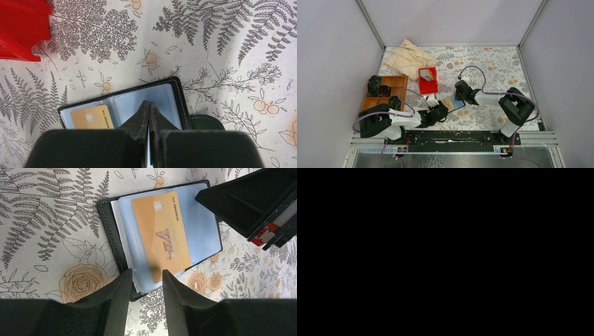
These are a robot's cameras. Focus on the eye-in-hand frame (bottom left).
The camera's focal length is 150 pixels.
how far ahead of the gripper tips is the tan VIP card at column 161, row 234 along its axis 0.032 m.
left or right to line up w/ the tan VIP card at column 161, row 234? Right.
